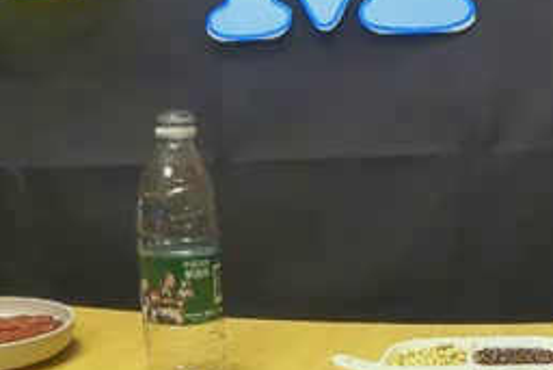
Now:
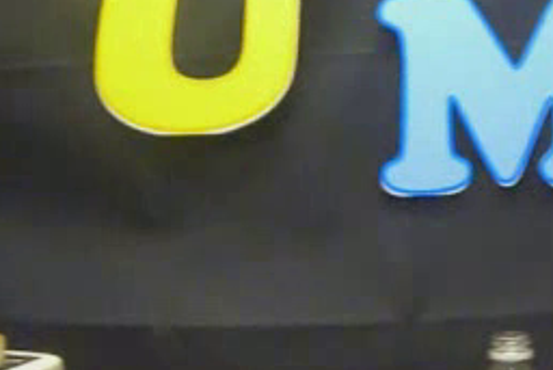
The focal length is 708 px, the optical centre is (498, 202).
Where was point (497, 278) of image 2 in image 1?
[312, 121]
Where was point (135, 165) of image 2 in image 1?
[7, 31]
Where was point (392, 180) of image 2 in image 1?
[216, 27]
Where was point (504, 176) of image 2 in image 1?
[323, 21]
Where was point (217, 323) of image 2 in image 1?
[55, 168]
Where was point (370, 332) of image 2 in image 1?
hidden
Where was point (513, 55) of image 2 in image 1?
out of view
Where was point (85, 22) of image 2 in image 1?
out of view
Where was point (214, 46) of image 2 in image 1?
out of view
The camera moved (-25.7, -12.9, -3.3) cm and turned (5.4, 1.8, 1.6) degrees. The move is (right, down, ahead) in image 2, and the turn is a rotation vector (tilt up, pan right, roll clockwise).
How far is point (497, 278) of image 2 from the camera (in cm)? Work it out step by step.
Same point in image 1: (312, 121)
Lens distortion: too large to triangulate
Depth by eye ≈ 85.9 cm
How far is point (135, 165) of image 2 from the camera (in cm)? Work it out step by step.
Same point in image 1: (7, 31)
Lens distortion: too large to triangulate
Depth by eye ≈ 80.9 cm
